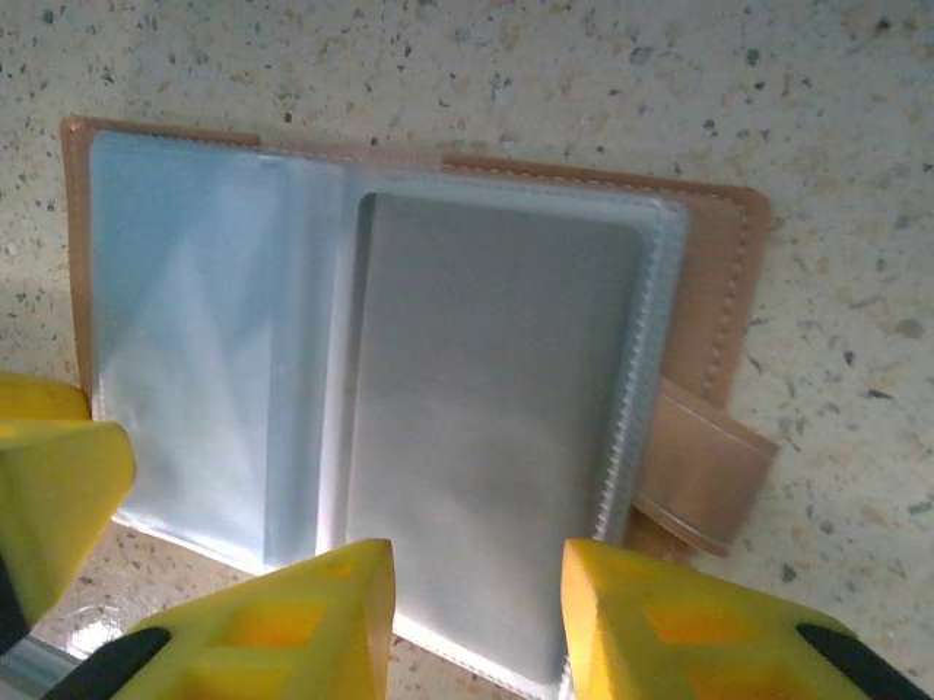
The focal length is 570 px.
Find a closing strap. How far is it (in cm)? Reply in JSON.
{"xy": [708, 467], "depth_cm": 10.4}
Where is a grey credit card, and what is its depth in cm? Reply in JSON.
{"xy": [495, 410], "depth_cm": 10.7}
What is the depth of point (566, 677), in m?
0.116
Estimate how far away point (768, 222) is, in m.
0.095
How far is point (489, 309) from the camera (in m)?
0.104
